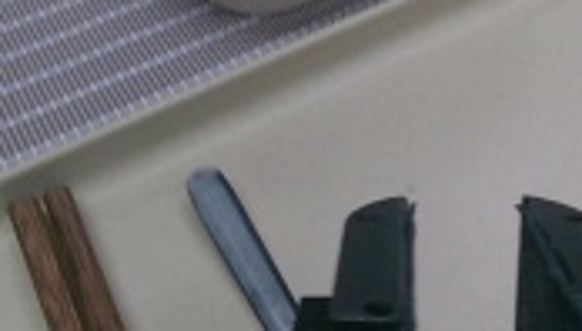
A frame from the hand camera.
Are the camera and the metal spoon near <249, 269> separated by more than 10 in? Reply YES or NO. NO
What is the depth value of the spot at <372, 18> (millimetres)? The camera is 202 mm from the spot at <372, 18>.
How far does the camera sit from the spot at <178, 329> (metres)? 0.163 m or so.
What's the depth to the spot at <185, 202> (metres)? That's 0.184 m.
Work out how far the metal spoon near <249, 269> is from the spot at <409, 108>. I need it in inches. I get 2.5 in.
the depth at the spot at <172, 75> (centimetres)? I'd estimate 21.4 cm.
